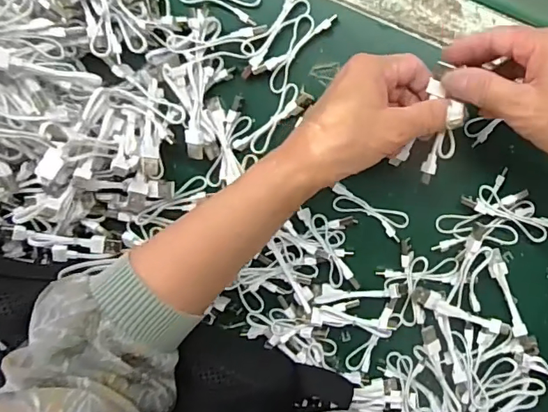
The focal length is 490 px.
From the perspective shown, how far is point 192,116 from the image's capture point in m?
0.406

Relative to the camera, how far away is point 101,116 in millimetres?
417

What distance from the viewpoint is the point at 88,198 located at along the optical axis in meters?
0.445

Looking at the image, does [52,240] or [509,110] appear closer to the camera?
[509,110]

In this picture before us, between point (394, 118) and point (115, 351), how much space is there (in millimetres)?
221

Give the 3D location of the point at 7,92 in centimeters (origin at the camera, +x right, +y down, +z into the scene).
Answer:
(-18.8, -8.2, 40.9)

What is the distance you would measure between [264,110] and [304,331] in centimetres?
18.6

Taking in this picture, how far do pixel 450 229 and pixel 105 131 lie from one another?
0.283 metres

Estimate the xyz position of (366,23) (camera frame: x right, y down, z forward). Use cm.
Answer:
(7.6, -14.6, 38.9)

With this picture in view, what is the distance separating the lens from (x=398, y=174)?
39.1 centimetres

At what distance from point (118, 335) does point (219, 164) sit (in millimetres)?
163

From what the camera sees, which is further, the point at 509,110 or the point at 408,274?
the point at 408,274

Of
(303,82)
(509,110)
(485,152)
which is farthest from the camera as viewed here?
(303,82)

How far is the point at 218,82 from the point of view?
42.2 cm

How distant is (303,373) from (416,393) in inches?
3.89

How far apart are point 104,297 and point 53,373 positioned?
4.8 centimetres

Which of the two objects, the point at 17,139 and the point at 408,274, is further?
the point at 17,139

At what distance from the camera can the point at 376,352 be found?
0.412 meters

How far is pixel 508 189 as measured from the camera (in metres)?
0.368

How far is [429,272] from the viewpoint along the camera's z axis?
38.5cm

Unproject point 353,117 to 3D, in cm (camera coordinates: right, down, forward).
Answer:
(5.1, -5.4, 30.1)

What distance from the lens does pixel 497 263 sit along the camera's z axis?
0.368 meters

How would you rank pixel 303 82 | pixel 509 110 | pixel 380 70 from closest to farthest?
pixel 509 110
pixel 380 70
pixel 303 82
